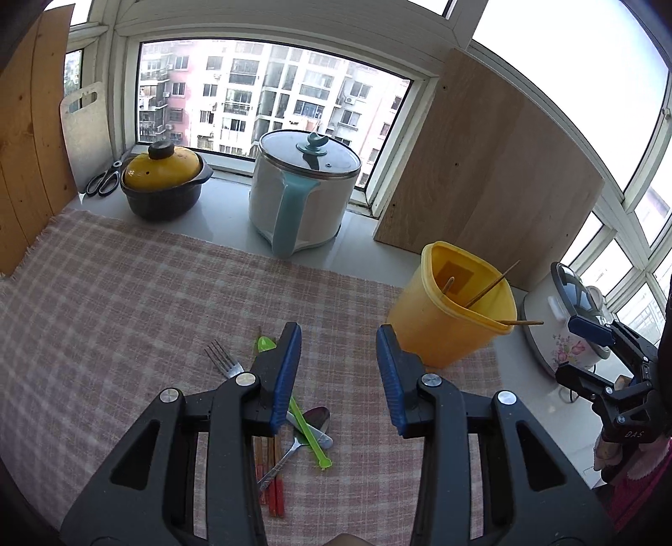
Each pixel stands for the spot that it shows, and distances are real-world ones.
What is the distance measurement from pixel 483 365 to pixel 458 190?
0.33 metres

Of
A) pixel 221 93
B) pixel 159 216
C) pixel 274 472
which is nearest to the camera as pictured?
pixel 274 472

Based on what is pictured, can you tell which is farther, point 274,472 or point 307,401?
point 307,401

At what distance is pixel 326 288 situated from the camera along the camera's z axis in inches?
15.37

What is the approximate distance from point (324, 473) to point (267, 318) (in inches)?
8.13

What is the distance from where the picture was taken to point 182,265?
1.091 feet

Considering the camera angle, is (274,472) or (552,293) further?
(552,293)

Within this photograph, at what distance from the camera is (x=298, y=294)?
0.37 m

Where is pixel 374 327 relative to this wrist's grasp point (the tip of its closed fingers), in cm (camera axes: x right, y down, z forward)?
(5.4, 5.6, 23.9)

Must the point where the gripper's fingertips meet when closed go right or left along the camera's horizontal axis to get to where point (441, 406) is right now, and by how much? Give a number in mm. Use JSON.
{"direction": "right", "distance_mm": 31}

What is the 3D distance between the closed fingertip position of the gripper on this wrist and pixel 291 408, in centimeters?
17.8

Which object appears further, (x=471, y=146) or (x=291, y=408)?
(x=471, y=146)

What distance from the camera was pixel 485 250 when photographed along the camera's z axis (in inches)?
20.51

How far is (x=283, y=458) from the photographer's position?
21.2 centimetres

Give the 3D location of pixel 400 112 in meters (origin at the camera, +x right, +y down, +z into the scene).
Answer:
(0.127, -0.307, 0.444)

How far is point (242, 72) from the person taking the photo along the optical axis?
0.40 metres

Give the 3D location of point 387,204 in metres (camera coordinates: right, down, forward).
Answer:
(0.095, -0.114, 0.471)

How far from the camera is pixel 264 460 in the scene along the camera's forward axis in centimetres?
20.4

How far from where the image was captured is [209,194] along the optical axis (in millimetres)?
463

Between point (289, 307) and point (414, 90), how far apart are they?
1.465 ft

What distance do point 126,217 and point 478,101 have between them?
26.18 inches

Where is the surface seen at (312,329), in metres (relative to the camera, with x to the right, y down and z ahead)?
(-0.033, 0.085, 0.337)

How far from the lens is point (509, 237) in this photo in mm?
497

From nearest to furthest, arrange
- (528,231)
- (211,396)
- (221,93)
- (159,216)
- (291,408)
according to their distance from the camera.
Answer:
(211,396)
(291,408)
(159,216)
(221,93)
(528,231)

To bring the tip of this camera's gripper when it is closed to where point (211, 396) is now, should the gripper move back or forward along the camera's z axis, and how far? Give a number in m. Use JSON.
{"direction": "back", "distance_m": 0.060}

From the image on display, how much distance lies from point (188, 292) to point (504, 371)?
538 mm

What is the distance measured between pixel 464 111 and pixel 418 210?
0.21 meters
